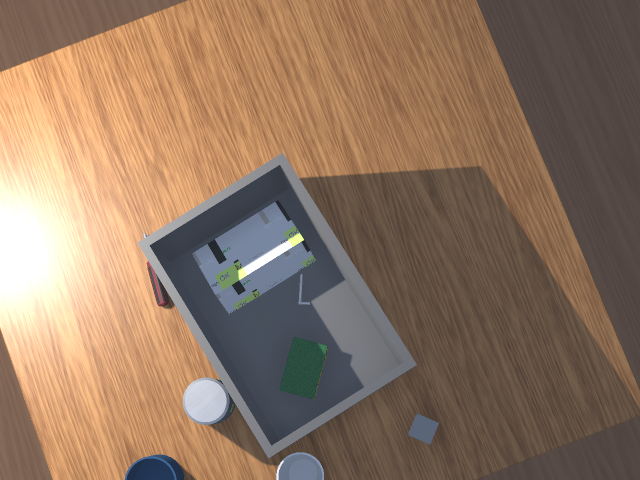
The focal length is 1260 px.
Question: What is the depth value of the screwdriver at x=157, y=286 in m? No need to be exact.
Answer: 2.1 metres

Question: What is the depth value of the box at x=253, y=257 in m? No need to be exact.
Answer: 2.0 metres

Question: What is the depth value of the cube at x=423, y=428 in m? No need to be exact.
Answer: 2.0 metres

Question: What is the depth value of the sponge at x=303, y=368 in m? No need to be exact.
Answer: 2.1 metres

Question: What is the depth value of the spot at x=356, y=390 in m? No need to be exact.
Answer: 2.1 metres

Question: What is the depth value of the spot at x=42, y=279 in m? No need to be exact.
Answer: 2.1 metres

